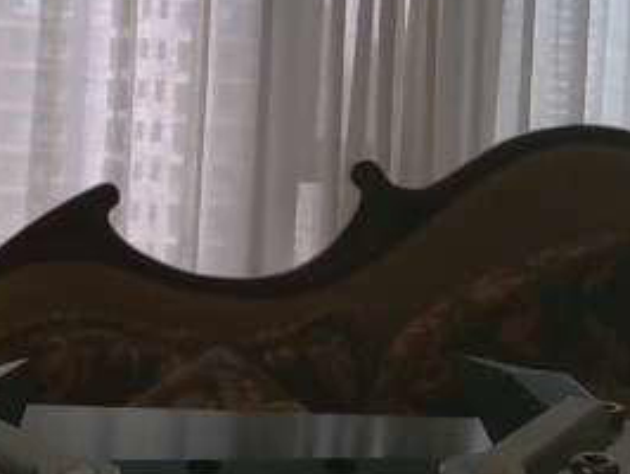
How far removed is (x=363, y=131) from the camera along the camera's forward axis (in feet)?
8.472

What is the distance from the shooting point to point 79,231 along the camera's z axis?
6.130 feet

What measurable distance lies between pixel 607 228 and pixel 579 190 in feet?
0.317

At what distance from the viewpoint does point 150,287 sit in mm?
1863

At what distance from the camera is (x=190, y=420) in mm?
699

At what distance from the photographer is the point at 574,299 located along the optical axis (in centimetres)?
182.4

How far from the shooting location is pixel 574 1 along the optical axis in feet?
8.834

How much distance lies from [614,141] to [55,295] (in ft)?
4.002

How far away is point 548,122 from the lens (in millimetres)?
2683

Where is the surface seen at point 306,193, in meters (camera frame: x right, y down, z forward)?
(-0.028, -0.121, 2.557)

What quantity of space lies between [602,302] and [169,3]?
4.302ft

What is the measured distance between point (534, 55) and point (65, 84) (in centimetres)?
130.7

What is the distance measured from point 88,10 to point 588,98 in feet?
4.663

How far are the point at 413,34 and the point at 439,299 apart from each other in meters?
0.979

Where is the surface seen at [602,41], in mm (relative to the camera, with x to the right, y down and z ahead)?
(806, -557, 2717)

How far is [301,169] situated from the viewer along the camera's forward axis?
254.6 cm

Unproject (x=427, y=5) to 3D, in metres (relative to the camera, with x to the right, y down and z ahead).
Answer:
(0.305, -0.638, 2.589)

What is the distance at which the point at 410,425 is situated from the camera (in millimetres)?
732
